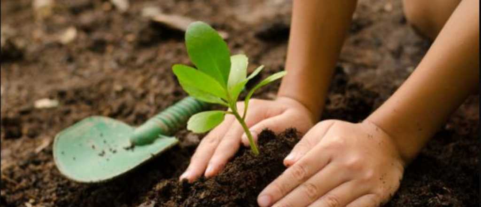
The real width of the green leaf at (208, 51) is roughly 34 mm.
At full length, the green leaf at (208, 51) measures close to 65 mm.
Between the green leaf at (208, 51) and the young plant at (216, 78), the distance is 26 mm.
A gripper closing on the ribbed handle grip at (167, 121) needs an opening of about 25 mm.
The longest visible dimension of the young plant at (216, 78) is 129 mm.
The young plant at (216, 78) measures 91 mm across.
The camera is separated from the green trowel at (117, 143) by 1011 mm.
